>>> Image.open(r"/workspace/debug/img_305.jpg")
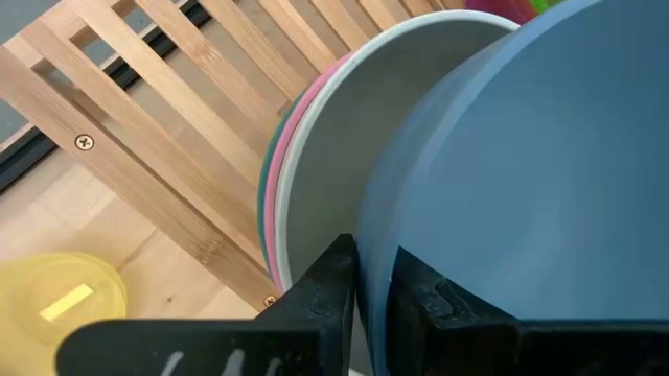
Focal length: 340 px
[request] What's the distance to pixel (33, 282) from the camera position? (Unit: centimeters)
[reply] about 31.4cm
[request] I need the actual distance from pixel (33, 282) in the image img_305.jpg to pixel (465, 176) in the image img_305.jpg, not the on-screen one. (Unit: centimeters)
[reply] about 39.2cm
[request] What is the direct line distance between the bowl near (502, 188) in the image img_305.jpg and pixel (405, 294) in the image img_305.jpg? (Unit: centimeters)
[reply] about 8.8cm
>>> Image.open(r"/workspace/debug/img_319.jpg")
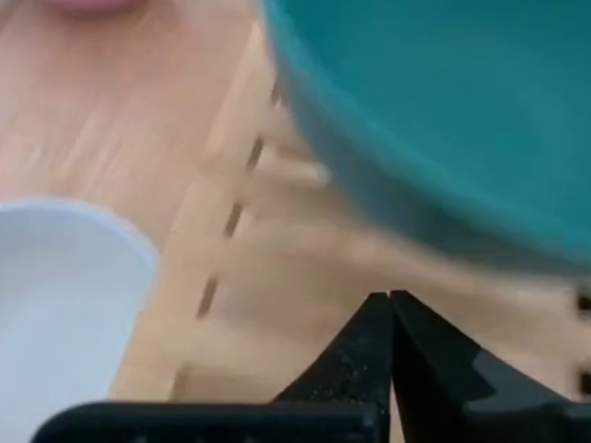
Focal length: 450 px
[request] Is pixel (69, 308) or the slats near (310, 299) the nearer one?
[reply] the slats near (310, 299)
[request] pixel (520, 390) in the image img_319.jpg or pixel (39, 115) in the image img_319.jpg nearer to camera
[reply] pixel (520, 390) in the image img_319.jpg
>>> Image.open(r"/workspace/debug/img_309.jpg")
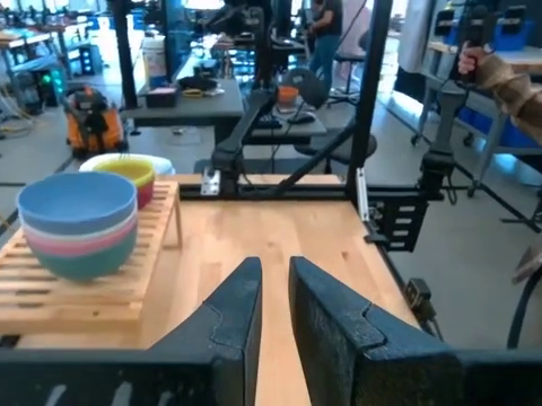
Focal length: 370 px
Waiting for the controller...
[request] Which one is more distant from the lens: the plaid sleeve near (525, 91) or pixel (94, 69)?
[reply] pixel (94, 69)
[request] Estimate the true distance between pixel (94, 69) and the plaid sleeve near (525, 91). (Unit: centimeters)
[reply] about 534.6cm
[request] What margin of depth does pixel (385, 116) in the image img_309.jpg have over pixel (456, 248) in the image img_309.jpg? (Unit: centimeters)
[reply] about 256.8cm
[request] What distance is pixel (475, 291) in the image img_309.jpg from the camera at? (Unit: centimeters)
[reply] about 212.2cm
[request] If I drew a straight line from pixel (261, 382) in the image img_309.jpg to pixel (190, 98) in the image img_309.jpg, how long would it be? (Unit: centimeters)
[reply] about 120.1cm
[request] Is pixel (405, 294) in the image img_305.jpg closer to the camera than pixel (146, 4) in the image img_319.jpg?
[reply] yes
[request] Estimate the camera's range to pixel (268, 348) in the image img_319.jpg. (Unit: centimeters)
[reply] about 13.6cm
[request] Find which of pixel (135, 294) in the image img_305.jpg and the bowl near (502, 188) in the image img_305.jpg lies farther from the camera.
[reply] pixel (135, 294) in the image img_305.jpg
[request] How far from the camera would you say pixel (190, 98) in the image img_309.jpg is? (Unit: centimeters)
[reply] about 148.5cm
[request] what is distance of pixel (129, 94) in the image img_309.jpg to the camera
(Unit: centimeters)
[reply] about 132.0cm
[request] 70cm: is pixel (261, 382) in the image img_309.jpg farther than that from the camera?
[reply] no
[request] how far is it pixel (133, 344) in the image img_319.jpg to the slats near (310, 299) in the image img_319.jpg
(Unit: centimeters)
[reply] about 5.4cm
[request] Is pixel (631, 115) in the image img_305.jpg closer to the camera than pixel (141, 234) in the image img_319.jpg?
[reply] yes
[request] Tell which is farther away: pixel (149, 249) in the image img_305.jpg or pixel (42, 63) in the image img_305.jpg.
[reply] pixel (149, 249) in the image img_305.jpg
